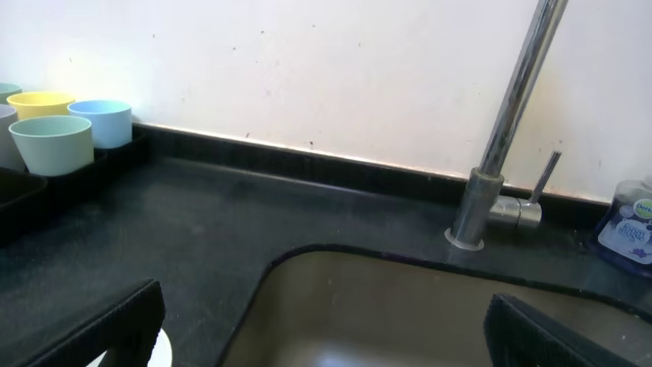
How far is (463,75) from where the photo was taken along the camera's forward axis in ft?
1.414

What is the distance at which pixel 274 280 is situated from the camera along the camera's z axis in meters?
0.340

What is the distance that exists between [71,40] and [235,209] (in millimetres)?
364

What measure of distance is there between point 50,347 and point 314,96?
17.26 inches

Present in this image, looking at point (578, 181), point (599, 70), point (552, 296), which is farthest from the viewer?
point (578, 181)

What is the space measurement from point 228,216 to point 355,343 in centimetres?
21.8

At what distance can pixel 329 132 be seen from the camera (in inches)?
19.22

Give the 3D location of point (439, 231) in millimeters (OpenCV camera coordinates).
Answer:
(147, 58, 426)

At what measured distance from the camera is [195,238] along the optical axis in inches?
14.52

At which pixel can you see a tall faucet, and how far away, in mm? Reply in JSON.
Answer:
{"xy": [505, 133], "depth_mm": 356}

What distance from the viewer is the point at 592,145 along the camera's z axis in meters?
0.445

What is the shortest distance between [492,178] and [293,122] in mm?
275

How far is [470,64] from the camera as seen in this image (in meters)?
0.424

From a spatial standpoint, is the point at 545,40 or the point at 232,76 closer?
the point at 545,40

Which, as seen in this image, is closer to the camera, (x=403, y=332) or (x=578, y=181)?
(x=403, y=332)

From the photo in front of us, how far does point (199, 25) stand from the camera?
45.3 centimetres

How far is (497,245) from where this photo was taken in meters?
0.414

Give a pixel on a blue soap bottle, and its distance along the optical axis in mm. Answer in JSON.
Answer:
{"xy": [627, 224], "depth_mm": 395}

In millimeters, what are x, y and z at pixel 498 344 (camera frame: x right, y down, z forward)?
(48, 43, 91)
